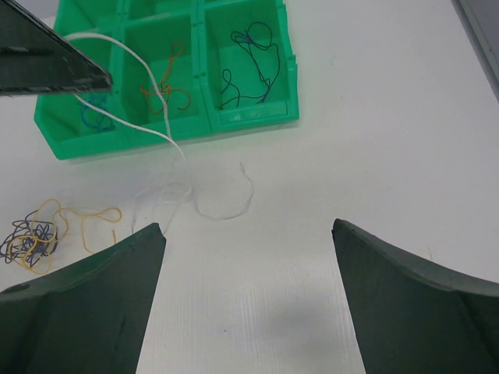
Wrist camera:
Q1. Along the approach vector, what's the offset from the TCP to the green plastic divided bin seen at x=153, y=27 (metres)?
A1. 0.390m

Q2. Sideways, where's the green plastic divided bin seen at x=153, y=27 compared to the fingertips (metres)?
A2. left 0.143m

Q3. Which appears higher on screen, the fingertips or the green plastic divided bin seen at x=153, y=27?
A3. the green plastic divided bin seen at x=153, y=27

